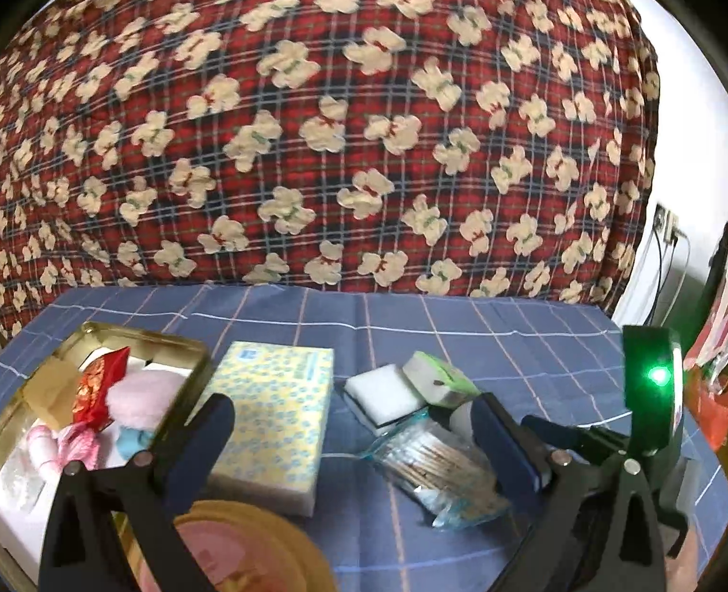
the surface at column 322, row 86 range from camera: 29.6 cm
lens-to-surface at column 380, row 500 distance: 17.0 cm
which farther the surface at column 254, row 112 or the surface at column 466, row 384: the surface at column 254, row 112
